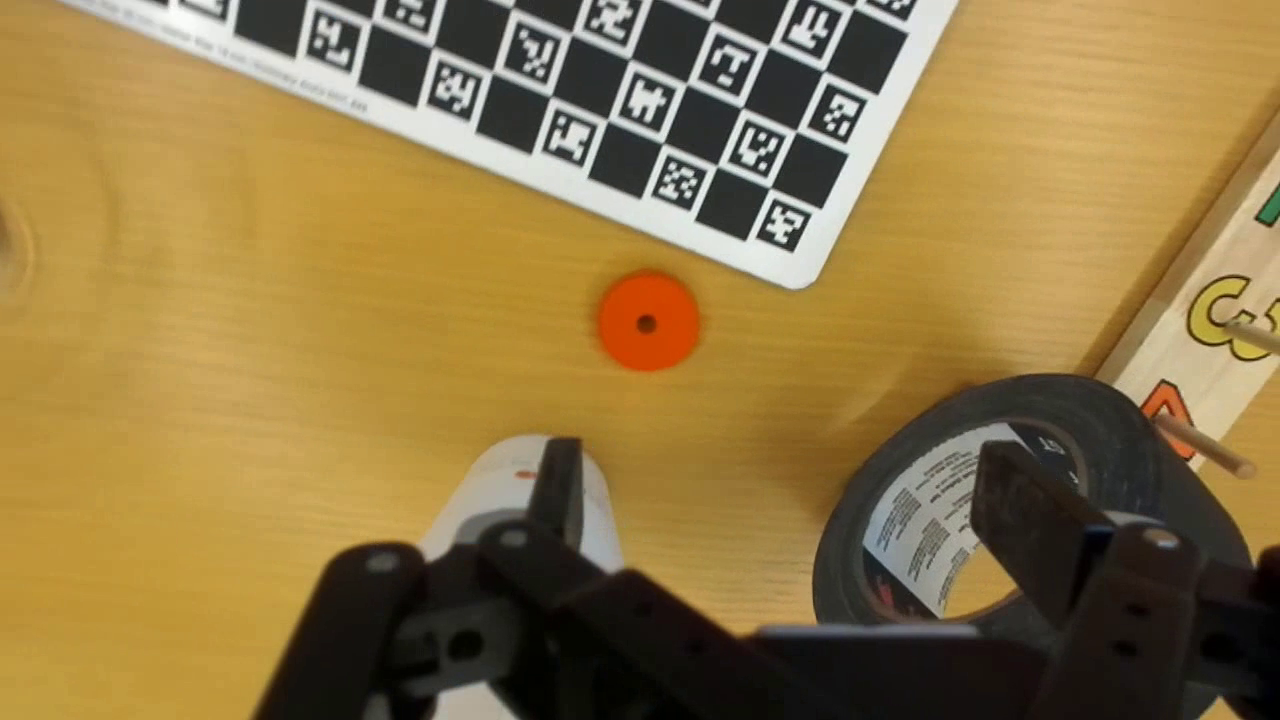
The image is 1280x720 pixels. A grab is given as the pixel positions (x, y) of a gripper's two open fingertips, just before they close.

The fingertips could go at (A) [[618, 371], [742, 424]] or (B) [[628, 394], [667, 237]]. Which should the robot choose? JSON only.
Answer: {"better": "B", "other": "slips"}

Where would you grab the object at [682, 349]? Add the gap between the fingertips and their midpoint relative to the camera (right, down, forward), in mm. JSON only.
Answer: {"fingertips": [[569, 325], [725, 309]], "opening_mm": 58, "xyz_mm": [2, -17, 273]}

